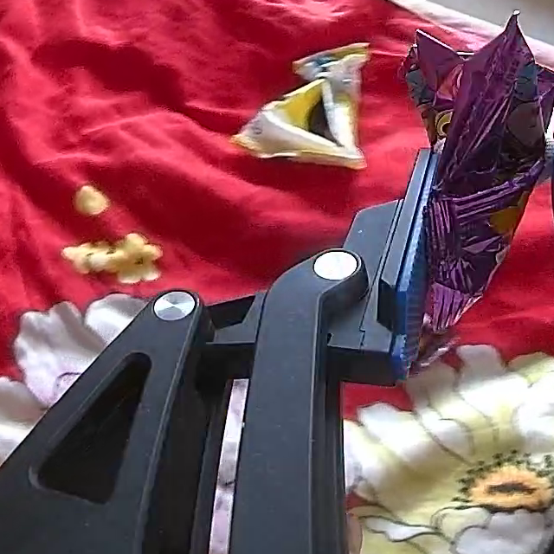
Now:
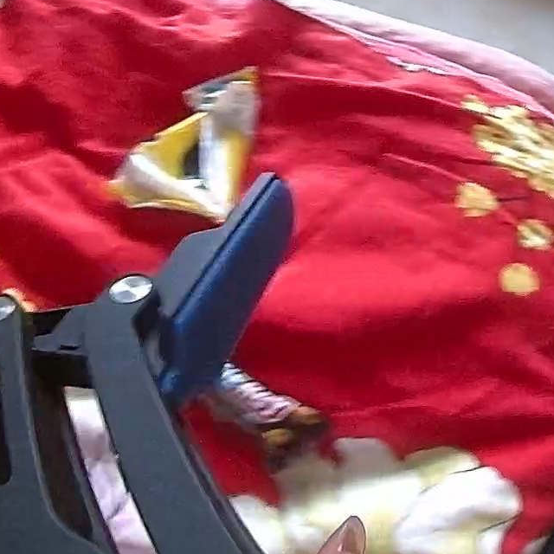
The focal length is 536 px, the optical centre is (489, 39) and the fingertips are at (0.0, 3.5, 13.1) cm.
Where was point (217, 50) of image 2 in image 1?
[325, 28]
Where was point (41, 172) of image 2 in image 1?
[155, 127]
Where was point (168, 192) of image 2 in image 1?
[304, 144]
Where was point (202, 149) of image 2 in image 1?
[326, 110]
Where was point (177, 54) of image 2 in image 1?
[288, 28]
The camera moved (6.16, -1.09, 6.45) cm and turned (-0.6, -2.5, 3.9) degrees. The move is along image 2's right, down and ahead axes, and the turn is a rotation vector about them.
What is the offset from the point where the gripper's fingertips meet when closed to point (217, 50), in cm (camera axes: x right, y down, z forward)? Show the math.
Match in image 1: (325, 28)
Lens distortion: too large to triangulate
Depth ≈ 27.7 cm
Right of the camera ≈ -15.5 cm
Down from the camera ≈ 0.6 cm
Offset = (right, down, depth) - fingertips = (-15.5, 0.6, 27.7) - (0.0, 3.5, 13.1) = (-15.5, -2.9, 14.6) cm
Between the fingers? no
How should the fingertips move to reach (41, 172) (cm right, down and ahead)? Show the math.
Match in image 1: (155, 127)
Lens distortion: too large to triangulate
Depth ≈ 20.1 cm
Right of the camera ≈ -23.6 cm
Down from the camera ≈ 7.0 cm
Offset = (right, down, depth) - fingertips = (-23.6, 7.0, 20.1) - (0.0, 3.5, 13.1) = (-23.6, 3.5, 7.0) cm
Between the fingers? no
